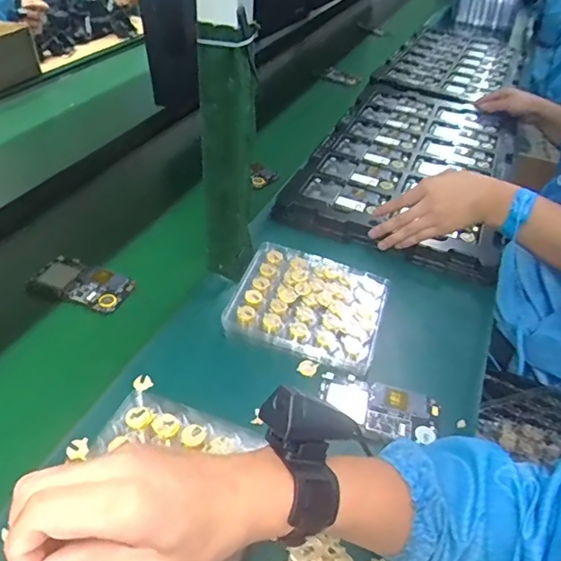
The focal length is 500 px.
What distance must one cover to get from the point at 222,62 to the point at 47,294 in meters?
0.361

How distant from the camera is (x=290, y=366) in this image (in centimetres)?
56.1

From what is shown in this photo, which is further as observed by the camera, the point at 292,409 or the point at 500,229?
the point at 500,229

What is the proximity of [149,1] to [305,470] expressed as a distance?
0.769 m

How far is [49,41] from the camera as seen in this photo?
1152 millimetres

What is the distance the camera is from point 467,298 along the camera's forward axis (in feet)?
2.305

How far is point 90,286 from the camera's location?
0.634m

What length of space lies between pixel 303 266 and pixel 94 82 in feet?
2.513

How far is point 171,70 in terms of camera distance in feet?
2.805

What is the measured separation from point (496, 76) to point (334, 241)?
928 millimetres

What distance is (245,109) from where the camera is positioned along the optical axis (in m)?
0.511

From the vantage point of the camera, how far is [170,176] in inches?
37.72

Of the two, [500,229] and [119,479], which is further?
[500,229]

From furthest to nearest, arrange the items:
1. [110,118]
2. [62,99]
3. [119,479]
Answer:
[62,99], [110,118], [119,479]

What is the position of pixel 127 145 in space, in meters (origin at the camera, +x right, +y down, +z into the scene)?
(-0.281, -0.248, 0.925)

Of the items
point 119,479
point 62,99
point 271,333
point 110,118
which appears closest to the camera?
point 119,479

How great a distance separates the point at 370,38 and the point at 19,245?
1294mm

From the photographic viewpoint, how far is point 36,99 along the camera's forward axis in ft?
3.493

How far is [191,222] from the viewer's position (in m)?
0.717

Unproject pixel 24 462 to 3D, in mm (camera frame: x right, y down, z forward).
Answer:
(-258, 184, 508)

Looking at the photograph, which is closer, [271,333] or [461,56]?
[271,333]

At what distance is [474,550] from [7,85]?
121.0 cm

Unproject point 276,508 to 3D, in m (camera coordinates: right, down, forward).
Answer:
(-0.003, 0.146, 0.322)
